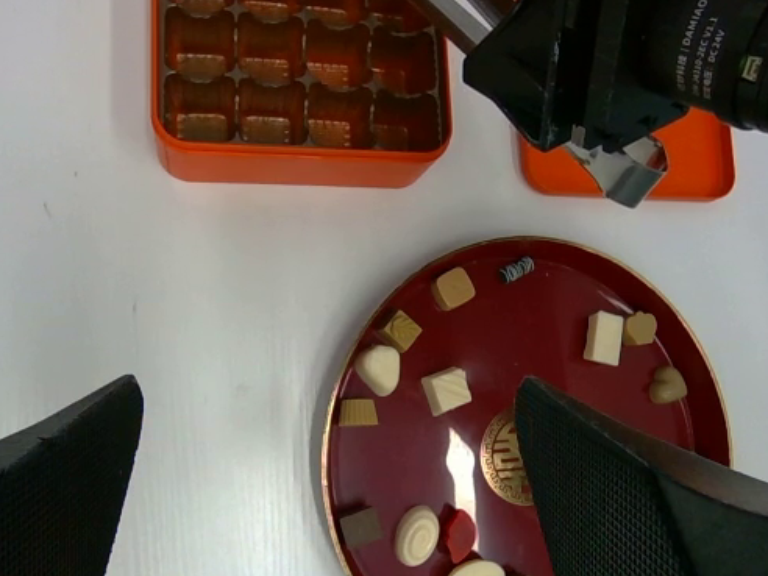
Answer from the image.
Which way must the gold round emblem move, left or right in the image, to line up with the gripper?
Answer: left
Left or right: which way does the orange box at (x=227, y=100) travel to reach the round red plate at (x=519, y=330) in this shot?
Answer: right
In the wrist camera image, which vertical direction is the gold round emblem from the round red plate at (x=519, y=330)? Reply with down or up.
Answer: down
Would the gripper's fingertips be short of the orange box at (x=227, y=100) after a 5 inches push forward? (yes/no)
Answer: yes
